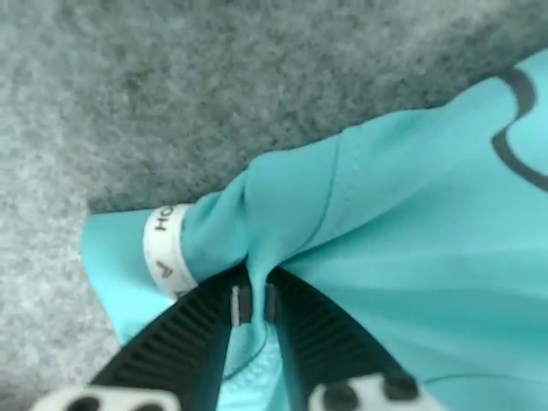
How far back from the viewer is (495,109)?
8.9 cm

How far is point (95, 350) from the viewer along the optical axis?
0.128 meters

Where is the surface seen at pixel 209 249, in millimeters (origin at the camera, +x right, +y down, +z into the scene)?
(-17, 12, 105)

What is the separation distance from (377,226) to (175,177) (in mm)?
56

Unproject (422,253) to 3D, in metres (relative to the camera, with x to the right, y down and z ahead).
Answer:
(0.042, 0.013, 0.108)

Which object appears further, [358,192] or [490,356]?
[490,356]

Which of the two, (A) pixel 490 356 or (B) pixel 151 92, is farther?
(A) pixel 490 356

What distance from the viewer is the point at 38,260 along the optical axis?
0.110 meters

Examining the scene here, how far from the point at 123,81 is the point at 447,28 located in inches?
2.93

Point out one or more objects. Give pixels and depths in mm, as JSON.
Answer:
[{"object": "teal shirt", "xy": [385, 213], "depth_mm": 103}]

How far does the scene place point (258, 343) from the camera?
123 mm

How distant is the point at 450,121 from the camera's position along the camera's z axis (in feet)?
0.301

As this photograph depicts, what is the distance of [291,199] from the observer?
0.100m

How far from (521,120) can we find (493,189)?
0.018 metres

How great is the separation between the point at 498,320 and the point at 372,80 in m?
0.084

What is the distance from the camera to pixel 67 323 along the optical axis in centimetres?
12.2

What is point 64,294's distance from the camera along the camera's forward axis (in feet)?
0.382

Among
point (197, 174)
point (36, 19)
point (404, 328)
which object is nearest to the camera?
point (36, 19)
